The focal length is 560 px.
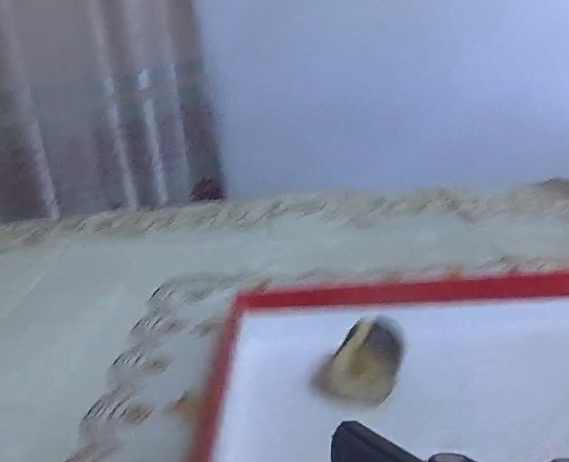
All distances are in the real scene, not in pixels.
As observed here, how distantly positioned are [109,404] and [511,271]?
322mm

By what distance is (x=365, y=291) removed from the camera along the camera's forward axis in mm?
334

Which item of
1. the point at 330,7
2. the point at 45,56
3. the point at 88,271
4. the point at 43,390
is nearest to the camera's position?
the point at 43,390

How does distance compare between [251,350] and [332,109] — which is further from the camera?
[332,109]

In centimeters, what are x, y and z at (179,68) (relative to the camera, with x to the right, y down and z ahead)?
(-24.0, -39.9, 129.5)

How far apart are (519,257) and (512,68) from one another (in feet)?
2.41

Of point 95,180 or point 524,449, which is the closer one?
point 524,449

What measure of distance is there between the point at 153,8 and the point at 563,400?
1.21m

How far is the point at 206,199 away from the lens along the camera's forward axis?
1.40 m

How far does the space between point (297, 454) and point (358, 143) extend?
1040mm

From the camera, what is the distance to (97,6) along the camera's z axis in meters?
1.07

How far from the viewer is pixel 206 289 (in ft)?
1.40

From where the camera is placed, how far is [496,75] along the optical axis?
1.05 meters

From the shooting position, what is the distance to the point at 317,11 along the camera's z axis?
1153 millimetres

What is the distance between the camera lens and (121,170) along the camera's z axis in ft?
3.81

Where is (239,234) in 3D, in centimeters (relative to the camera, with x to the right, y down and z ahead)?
(-4.4, 0.3, 53.7)

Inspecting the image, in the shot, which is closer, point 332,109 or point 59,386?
point 59,386

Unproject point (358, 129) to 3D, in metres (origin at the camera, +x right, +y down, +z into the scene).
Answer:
(0.169, -0.224, 1.210)

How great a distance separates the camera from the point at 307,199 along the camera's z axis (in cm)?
63.4

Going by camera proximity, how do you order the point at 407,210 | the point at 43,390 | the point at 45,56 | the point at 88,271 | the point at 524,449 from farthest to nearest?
the point at 45,56, the point at 407,210, the point at 88,271, the point at 43,390, the point at 524,449

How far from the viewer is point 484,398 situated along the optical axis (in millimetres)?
270

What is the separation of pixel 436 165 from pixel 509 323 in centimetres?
87.9

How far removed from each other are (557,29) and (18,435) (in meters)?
1.12
